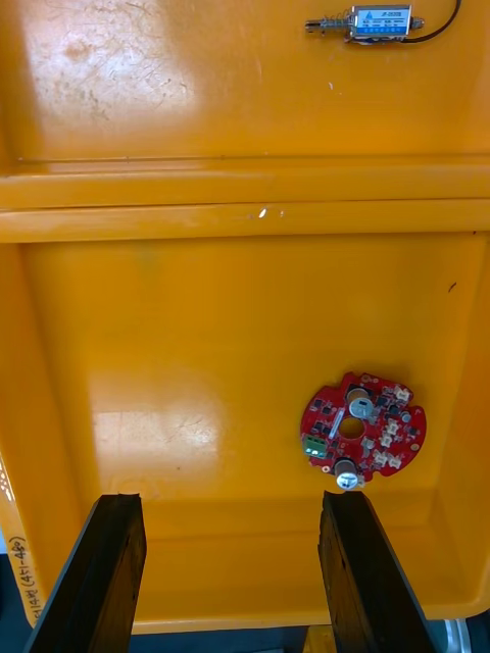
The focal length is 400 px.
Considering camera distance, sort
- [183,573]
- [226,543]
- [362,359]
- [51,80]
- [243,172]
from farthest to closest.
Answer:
[226,543] → [183,573] → [362,359] → [51,80] → [243,172]

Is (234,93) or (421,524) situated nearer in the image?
(234,93)

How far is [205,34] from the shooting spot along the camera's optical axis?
0.214 m

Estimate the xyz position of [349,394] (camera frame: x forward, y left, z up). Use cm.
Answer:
(28.6, -8.1, -5.5)

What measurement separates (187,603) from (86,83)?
35.9 centimetres

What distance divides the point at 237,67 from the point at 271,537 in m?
0.352

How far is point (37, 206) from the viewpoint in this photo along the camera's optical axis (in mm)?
183

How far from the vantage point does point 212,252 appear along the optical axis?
0.256 metres

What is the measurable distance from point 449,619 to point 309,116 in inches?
15.38

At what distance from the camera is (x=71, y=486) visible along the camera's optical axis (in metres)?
0.315

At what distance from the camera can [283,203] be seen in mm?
185

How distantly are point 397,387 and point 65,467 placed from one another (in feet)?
0.837

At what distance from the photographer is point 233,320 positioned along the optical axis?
274 millimetres

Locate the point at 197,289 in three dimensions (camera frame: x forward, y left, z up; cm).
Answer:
(26.5, 2.5, 1.8)

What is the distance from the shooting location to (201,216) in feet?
0.609

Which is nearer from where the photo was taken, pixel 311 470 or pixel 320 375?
pixel 320 375

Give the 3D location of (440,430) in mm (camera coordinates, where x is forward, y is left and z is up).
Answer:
(314, -162, -89)

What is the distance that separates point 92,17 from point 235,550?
1.261 feet

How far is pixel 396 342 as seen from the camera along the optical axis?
0.931ft

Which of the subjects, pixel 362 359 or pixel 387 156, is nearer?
pixel 387 156

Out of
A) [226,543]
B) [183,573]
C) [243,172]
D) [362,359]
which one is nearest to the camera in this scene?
[243,172]

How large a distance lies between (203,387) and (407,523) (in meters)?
0.227

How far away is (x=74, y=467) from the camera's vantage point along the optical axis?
316 mm
